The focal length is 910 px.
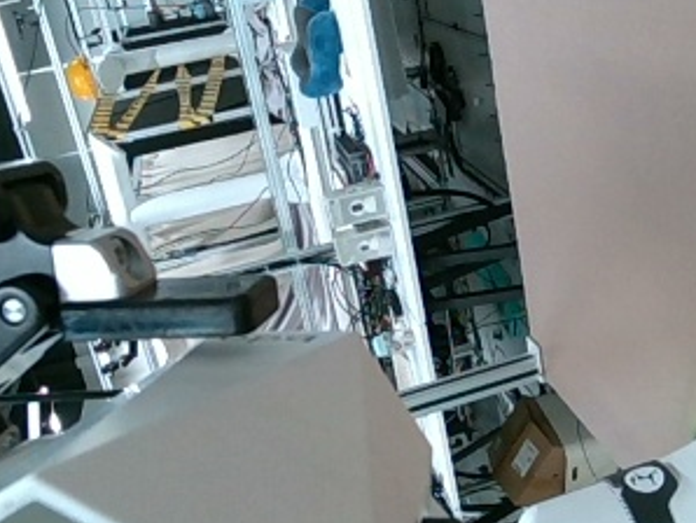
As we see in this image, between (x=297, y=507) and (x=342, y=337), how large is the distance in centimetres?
5.3

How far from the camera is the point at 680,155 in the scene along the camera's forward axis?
882 millimetres

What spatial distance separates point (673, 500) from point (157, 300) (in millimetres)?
756

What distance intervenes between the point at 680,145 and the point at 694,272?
0.137 metres

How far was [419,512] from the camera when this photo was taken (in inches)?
6.37

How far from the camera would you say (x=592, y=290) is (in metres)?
1.236

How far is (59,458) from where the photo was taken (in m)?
0.138

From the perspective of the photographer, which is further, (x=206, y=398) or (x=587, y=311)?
(x=587, y=311)

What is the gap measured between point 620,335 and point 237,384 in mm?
1087

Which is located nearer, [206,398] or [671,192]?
[206,398]

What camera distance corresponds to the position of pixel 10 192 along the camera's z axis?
0.743 feet

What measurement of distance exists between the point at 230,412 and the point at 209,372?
25mm

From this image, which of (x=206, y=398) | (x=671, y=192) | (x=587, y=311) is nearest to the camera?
(x=206, y=398)

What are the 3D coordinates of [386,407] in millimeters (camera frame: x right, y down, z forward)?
(8, 28, 176)

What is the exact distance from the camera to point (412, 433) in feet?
0.597

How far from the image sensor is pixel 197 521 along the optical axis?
0.422 ft

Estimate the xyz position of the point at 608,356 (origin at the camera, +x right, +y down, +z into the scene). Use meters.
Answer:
(0.365, 0.133, 1.235)

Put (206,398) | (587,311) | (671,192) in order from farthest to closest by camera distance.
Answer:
(587,311) > (671,192) > (206,398)

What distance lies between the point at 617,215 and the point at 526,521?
405 mm

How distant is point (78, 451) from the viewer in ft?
0.459

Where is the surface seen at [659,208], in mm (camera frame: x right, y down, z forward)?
(343, -58, 962)

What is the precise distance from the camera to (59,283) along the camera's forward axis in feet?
0.734
